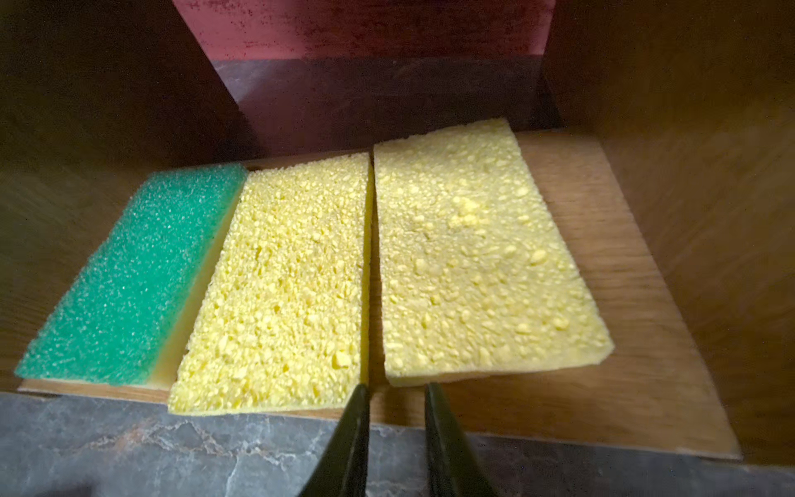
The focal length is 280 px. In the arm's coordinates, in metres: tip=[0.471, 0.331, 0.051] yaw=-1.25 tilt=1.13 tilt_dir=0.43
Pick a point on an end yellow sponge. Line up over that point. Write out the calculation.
End yellow sponge: pixel (473, 258)
Where the gripper would land: (393, 404)
Error right in the picture ~ 0.036 m
Error up in the picture ~ 0.046 m
Picture right, in the arm's axes = (cos(yaw), sin(yaw)) = (cos(-1.25), sin(-1.25)) = (0.315, -0.949)
Picture up, in the arm's axes = (-sin(yaw), cos(yaw)) = (0.949, 0.315)
Move = error right * picture right + error up * picture up = 0.036 * (0.315, -0.949) + 0.046 * (0.949, 0.315) = (0.055, -0.020) m
New position = tip + move = (0.471, 0.331) + (0.055, -0.020) = (0.526, 0.311) m
Distance to move = sqrt(0.055**2 + (-0.020)**2) = 0.059 m
Lined up before moving (within 0.02 m)? 0.059 >= 0.02, so no
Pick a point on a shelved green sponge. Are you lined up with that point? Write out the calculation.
Shelved green sponge: pixel (128, 280)
Where the gripper would land: (393, 404)
Error right in the picture ~ -0.127 m
Error up in the picture ~ 0.053 m
Picture right, in the arm's axes = (cos(yaw), sin(yaw)) = (cos(-1.25), sin(-1.25)) = (0.315, -0.949)
Picture up, in the arm's axes = (-sin(yaw), cos(yaw)) = (0.949, 0.315)
Move = error right * picture right + error up * picture up = -0.127 * (0.315, -0.949) + 0.053 * (0.949, 0.315) = (0.010, 0.137) m
New position = tip + move = (0.471, 0.331) + (0.010, 0.137) = (0.481, 0.468) m
Distance to move = sqrt(0.010**2 + 0.137**2) = 0.137 m
Lined up (within 0.02 m)? 0.137 >= 0.02, so no
